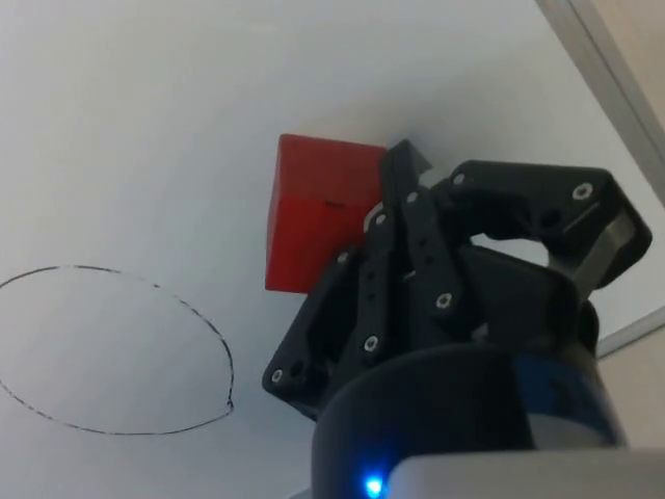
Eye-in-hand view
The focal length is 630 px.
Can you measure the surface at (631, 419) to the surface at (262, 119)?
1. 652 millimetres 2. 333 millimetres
2
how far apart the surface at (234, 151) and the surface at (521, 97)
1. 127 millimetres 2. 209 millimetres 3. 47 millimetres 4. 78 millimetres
1
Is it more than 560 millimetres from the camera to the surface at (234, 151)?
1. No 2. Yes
1
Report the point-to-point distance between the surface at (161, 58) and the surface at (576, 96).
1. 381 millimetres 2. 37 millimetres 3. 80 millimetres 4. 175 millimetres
4
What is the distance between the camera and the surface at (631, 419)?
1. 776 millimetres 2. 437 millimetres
2
